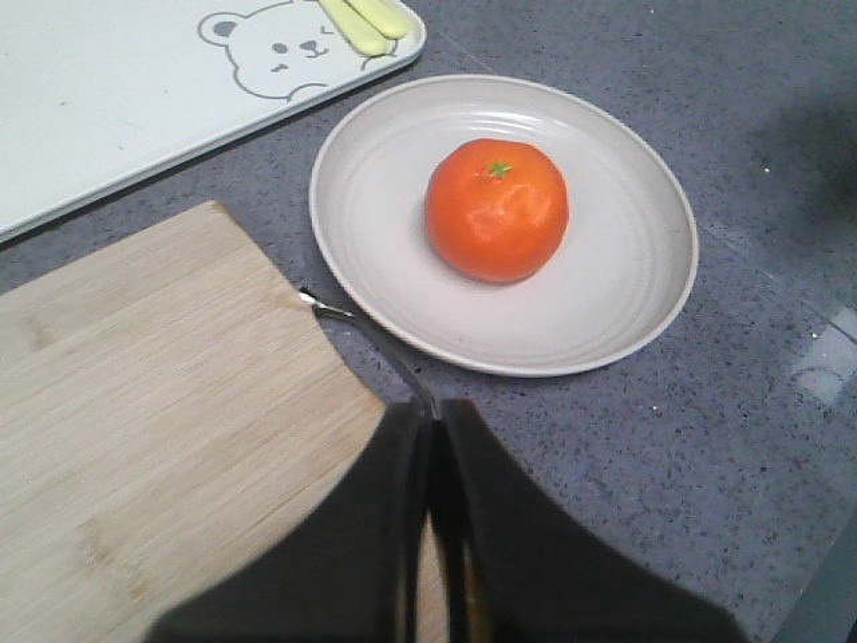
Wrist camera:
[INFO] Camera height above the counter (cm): 26.9
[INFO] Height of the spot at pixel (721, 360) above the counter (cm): 0.0
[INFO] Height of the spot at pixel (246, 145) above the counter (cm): 0.0
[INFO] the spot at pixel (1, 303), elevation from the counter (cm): 1.6
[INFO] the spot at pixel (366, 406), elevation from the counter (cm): 1.6
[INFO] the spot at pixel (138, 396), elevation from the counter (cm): 1.5
